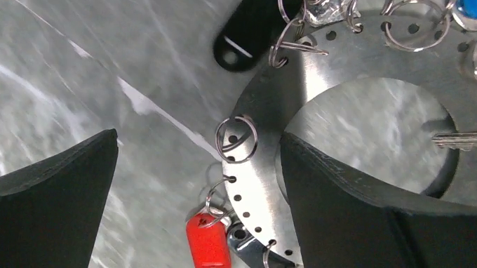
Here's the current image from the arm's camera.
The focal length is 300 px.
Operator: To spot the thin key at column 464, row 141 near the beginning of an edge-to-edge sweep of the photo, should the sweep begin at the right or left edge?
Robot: Right.
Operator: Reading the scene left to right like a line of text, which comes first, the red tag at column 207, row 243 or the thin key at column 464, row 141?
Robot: The red tag.
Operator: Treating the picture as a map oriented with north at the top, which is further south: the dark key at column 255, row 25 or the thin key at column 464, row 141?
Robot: The thin key.
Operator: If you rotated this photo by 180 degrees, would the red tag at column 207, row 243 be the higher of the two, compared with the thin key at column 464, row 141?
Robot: Yes.
